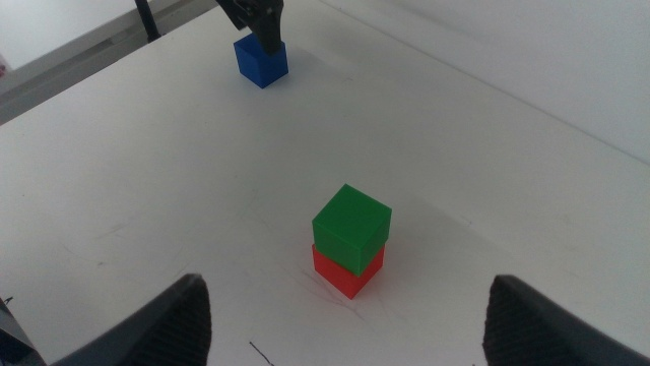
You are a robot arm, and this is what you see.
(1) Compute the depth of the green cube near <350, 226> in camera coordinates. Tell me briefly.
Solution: The green cube near <350, 226> lies at roughly 383mm from the camera.
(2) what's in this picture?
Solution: a few coloured cubes on a plain pale surface, with dark gripper fingers at the bottom edge and something dark touching one cube at the top.
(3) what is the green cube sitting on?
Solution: a red cube
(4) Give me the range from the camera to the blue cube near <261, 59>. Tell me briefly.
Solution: From the viewpoint of this photo, the blue cube near <261, 59> is 625mm away.
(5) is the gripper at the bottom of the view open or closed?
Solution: it's open, with its two fingers spread apart.
